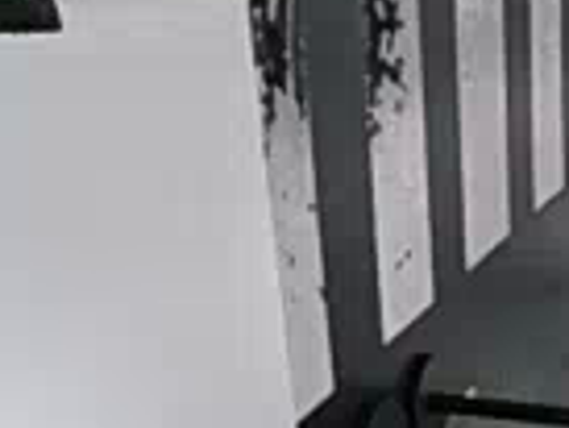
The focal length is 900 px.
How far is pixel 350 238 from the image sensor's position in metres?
2.446

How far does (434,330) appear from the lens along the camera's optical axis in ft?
9.881

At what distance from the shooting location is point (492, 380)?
3.596 meters

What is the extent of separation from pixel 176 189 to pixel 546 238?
12.870 feet

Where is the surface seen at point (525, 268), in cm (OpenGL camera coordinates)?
(109.0, -24.5, -397.3)

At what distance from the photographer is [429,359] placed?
2.996 meters

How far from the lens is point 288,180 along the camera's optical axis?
7.042 feet

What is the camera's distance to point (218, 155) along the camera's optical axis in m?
0.584

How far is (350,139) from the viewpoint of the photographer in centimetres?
242.3

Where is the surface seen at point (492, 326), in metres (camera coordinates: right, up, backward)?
(0.844, -0.455, -3.564)

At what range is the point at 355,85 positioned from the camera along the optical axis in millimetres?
2428

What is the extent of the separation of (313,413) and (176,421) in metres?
1.788

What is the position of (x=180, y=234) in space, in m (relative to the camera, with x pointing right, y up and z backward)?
(-0.061, -0.013, -0.553)

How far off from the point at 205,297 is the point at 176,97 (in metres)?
0.125

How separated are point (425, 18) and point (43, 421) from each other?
8.317ft

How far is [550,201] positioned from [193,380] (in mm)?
3986

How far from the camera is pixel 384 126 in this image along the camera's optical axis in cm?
259.5
